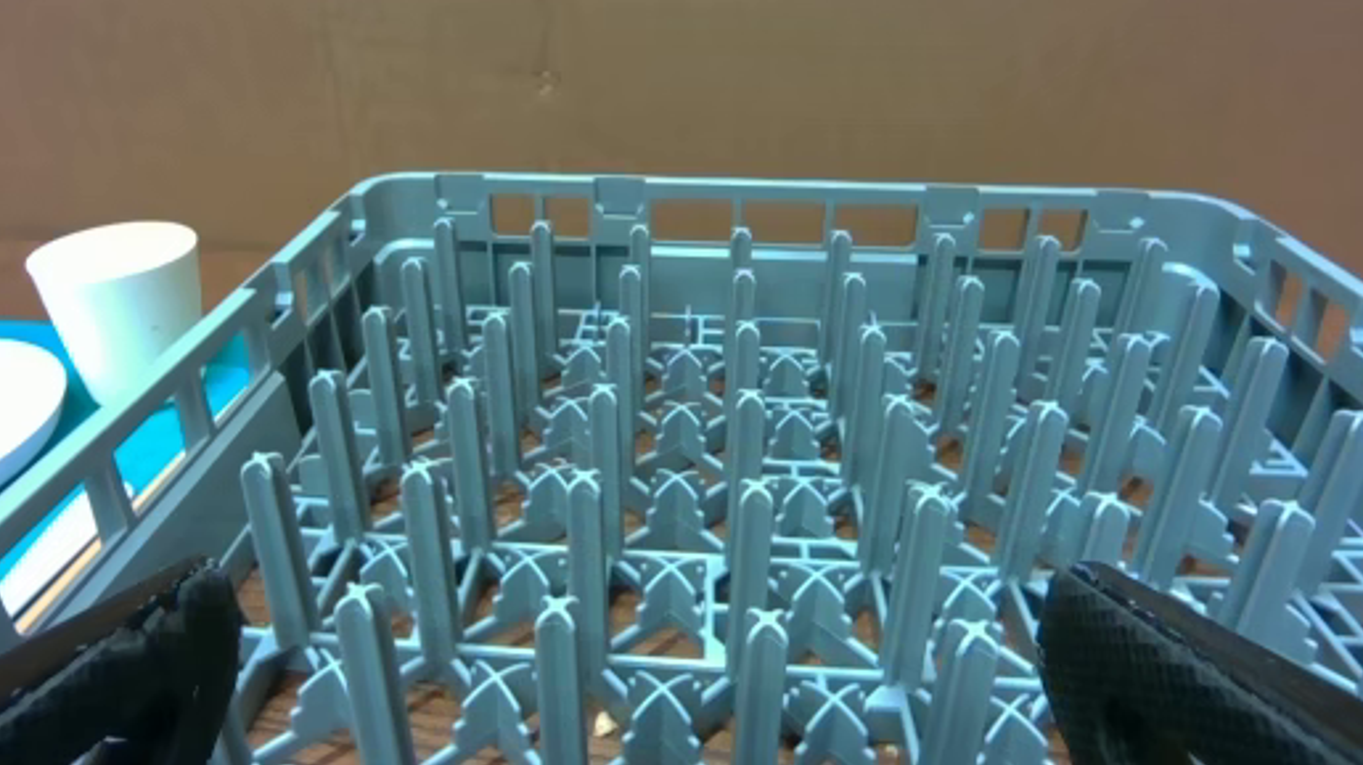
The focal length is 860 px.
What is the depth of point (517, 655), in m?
0.298
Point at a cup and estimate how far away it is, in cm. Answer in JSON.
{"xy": [112, 276], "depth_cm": 41.2}
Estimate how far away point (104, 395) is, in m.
0.452
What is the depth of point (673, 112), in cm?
58.6
